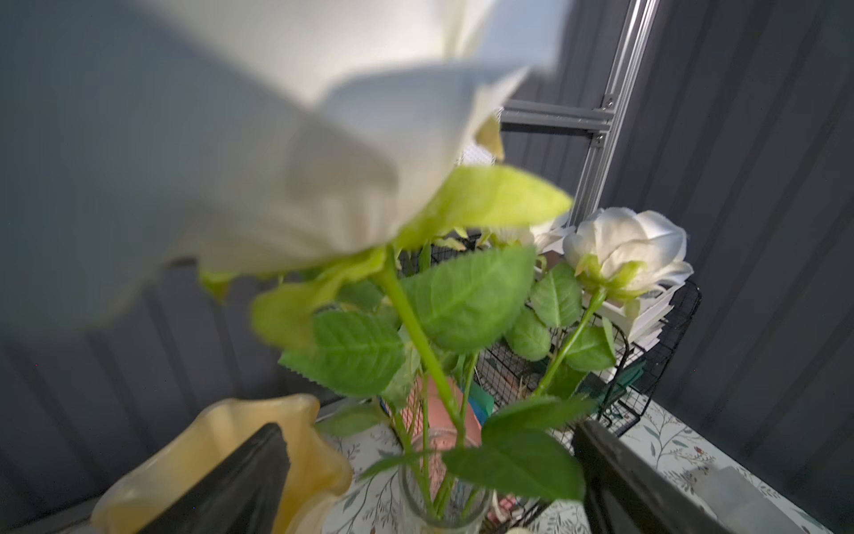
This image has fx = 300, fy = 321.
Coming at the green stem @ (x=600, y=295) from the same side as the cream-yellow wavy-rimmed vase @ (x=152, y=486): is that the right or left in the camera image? Left.
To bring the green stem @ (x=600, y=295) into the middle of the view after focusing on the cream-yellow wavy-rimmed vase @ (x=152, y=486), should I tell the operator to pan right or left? Right.
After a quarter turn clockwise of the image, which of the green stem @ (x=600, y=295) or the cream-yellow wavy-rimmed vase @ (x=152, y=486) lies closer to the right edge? The green stem.
